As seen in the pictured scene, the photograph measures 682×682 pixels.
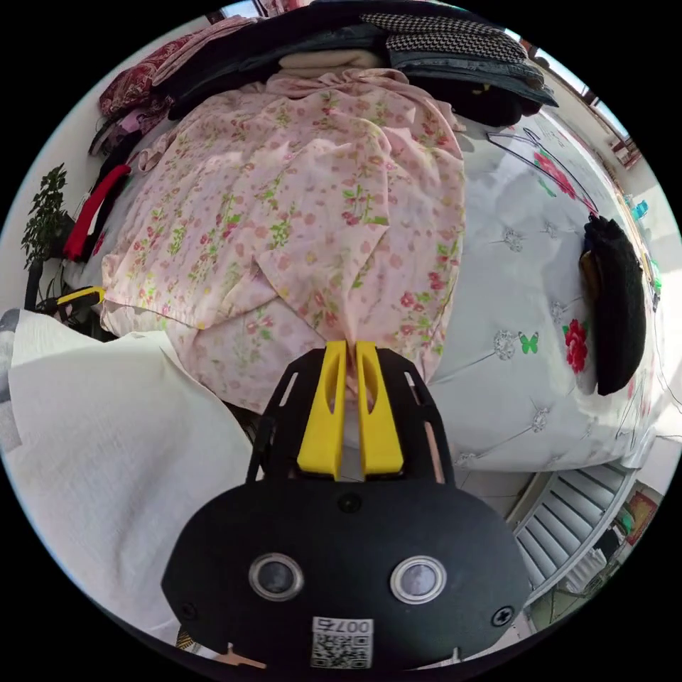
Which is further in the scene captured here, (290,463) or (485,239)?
(485,239)

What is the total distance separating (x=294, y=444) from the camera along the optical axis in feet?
0.213

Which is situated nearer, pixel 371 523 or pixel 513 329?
pixel 371 523

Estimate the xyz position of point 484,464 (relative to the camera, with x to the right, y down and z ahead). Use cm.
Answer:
(17.2, 14.3, 18.4)

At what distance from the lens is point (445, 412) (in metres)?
0.179

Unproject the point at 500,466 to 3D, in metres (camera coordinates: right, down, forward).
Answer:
(0.197, 0.148, 0.178)

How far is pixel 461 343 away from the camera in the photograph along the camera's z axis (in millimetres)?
178

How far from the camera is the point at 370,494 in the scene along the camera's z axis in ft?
0.150

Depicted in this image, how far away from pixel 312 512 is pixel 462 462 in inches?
8.91

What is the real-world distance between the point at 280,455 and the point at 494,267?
0.257 m

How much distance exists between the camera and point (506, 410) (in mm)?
173

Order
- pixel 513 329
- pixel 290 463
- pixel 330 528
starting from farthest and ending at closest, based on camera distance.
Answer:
pixel 513 329 > pixel 290 463 > pixel 330 528

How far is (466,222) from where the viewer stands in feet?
0.585

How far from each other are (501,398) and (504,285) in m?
0.126

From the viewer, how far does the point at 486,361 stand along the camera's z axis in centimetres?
17.6

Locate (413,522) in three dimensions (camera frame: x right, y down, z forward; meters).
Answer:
(0.018, 0.045, 0.038)

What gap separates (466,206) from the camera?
0.584 feet

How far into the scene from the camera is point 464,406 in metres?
0.177

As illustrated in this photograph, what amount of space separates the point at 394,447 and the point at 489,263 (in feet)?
0.740

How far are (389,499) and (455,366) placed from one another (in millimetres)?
167

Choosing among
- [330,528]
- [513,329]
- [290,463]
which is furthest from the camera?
[513,329]

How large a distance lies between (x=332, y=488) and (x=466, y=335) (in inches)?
7.43

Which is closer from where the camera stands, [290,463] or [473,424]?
[290,463]
